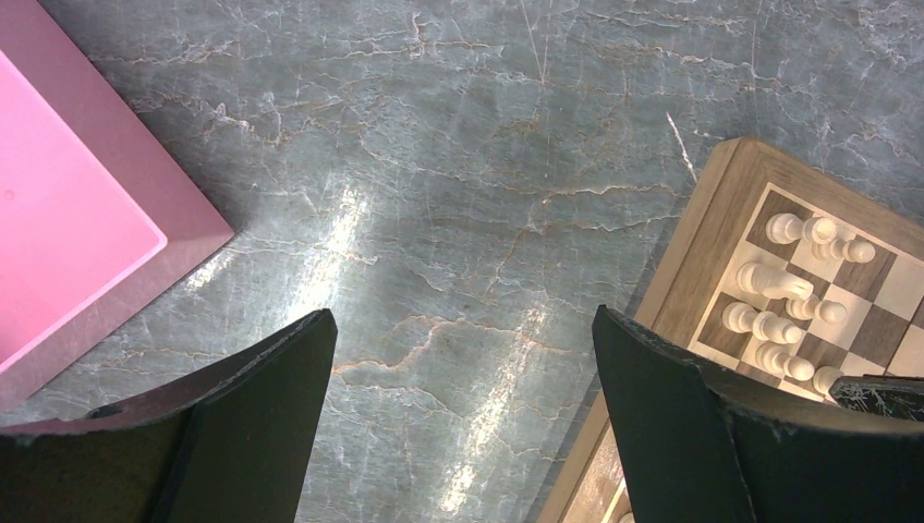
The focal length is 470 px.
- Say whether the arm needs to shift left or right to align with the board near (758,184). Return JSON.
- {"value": "right"}
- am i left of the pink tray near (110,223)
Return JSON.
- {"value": false}
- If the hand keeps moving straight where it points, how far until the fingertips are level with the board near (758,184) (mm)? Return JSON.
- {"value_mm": 113}
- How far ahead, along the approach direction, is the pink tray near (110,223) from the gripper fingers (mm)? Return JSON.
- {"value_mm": 88}
